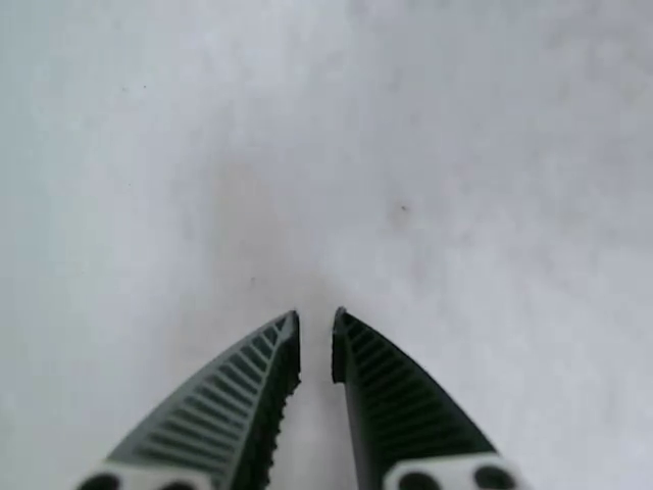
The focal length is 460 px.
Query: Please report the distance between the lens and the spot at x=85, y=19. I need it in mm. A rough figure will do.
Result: 205 millimetres
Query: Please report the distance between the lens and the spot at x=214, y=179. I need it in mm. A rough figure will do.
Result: 166 millimetres
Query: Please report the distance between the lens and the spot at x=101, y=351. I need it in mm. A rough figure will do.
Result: 186 millimetres
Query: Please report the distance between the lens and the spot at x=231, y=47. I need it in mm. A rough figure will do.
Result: 167 millimetres
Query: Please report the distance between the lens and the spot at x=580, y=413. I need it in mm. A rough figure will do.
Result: 111 millimetres
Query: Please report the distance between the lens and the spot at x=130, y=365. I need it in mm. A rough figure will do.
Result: 179 millimetres
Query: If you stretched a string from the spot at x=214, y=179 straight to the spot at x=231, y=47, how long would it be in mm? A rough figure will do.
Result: 48 millimetres
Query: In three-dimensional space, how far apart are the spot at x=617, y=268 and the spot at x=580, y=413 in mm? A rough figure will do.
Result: 36 millimetres
